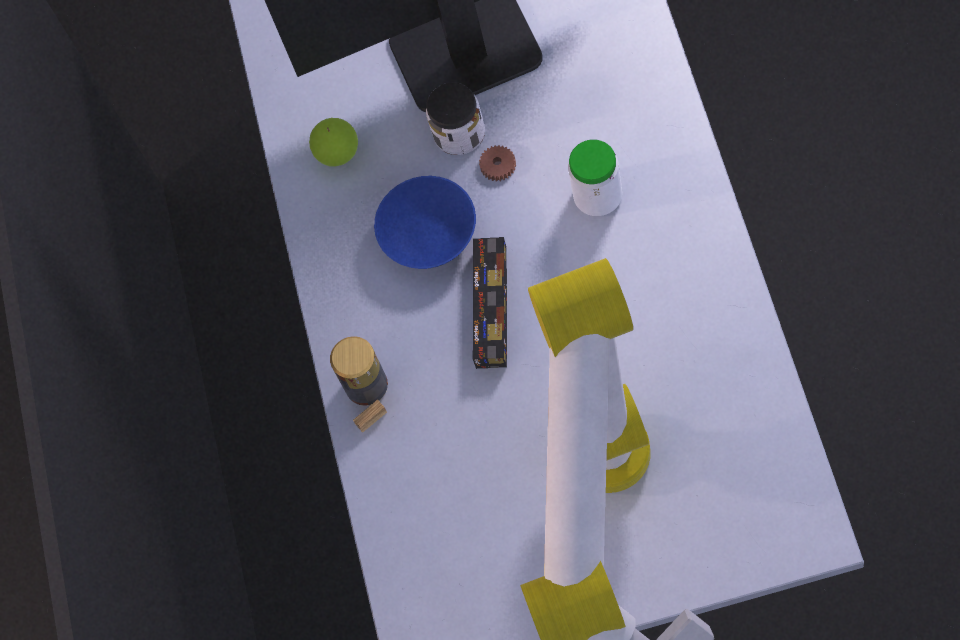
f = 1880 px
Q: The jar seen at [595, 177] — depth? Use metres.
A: The depth is 2.80m.
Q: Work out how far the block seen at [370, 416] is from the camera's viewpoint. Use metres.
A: Estimated at 2.81m.
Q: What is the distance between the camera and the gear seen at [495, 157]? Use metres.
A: It's 2.96m away.
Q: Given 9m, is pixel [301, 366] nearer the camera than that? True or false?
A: true
